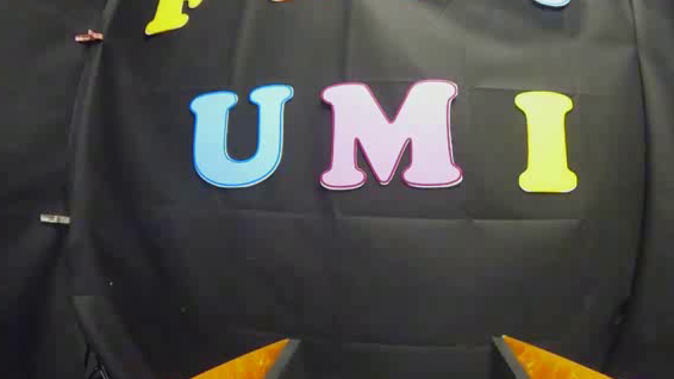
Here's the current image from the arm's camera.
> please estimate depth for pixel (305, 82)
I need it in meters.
1.047 meters
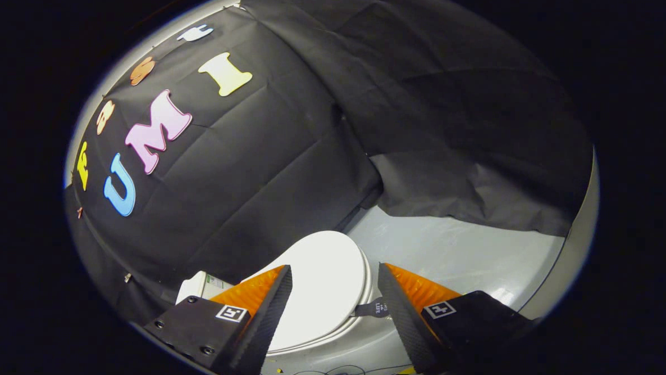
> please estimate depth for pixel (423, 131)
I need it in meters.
0.571 meters
